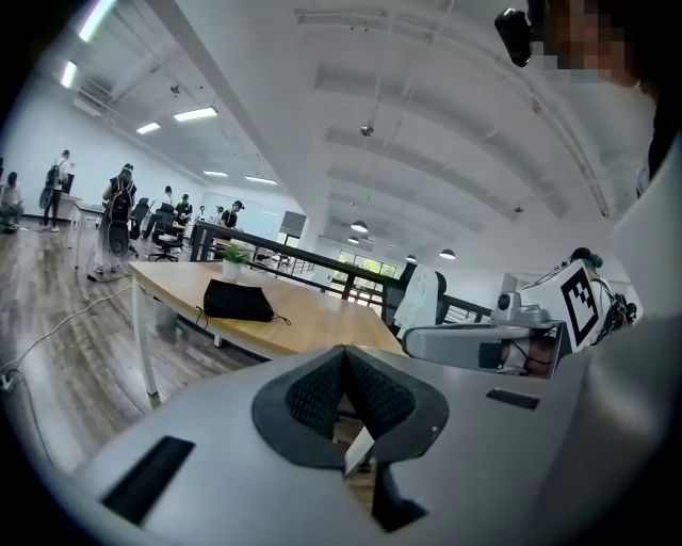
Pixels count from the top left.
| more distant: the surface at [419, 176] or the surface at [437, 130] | the surface at [419, 176] |
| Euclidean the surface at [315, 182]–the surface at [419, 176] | 8.9 feet |
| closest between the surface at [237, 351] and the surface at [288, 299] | the surface at [288, 299] |
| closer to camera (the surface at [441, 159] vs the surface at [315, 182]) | the surface at [441, 159] |
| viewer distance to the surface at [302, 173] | 10.2 feet |
